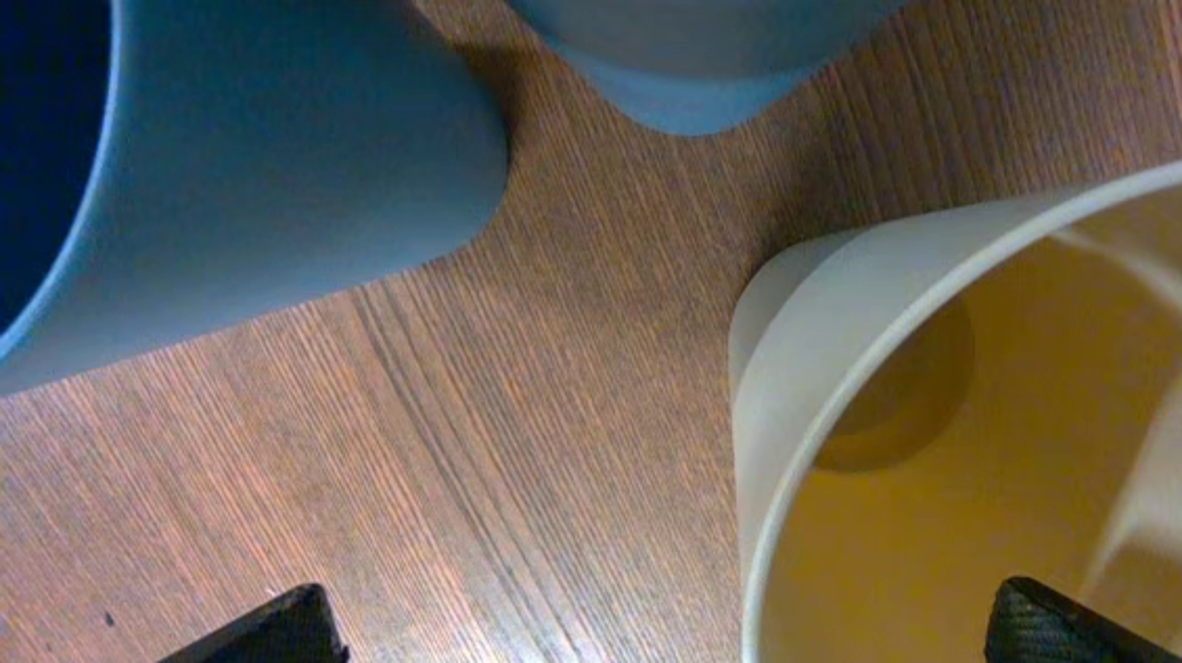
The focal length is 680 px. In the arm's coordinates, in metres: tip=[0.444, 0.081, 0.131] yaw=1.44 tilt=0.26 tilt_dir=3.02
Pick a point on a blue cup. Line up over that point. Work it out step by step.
Blue cup: pixel (254, 143)
Going straight down, the gripper lands at: (670, 397)
Gap right in the image ≈ -0.047 m
Gap up in the image ≈ 0.063 m
Image right, in the arm's axes = (cos(yaw), sin(yaw)) = (cos(1.44), sin(1.44)) = (0.130, 0.991)
Image up, in the arm's axes = (-sin(yaw), cos(yaw)) = (-0.991, 0.130)
Move = gap right · image right + gap up · image up = -0.047 · (0.130, 0.991) + 0.063 · (-0.991, 0.130) = (-0.069, -0.038) m
Target = tip + move = (0.444, 0.081) + (-0.069, -0.038) = (0.375, 0.043) m
Distance to move = √((-0.069)² + (-0.038)²) = 0.079 m
Already lined up (within 0.02 m)? 0.079 ≥ 0.02, so no
